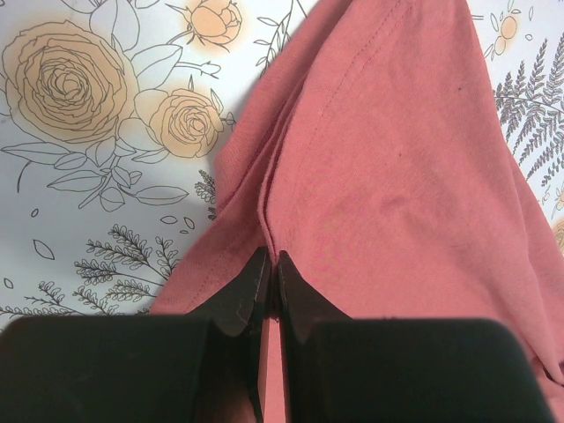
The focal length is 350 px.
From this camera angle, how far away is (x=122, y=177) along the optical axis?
0.132 metres

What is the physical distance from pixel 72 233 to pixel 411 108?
6.35 inches

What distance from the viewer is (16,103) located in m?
0.112

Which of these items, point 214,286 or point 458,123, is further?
point 458,123

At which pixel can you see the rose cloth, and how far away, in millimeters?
[397, 150], 175 millimeters

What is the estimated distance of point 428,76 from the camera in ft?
0.545

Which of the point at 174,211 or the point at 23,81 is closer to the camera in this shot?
the point at 23,81

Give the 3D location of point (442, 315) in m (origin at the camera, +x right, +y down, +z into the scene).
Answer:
(0.117, 0.070, 0.239)

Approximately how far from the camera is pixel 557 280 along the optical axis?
27.9 centimetres

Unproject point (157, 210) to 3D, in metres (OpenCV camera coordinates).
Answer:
(-0.048, -0.002, 0.142)

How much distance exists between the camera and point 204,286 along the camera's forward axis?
15.7 cm

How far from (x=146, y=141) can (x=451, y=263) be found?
192 millimetres

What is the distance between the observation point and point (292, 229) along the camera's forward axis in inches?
6.45

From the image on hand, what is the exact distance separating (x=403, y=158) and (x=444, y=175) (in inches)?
1.11

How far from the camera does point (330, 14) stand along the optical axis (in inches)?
5.62

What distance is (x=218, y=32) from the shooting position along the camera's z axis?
0.129 metres

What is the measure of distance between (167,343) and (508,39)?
0.239 meters

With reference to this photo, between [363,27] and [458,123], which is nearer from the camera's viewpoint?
[363,27]
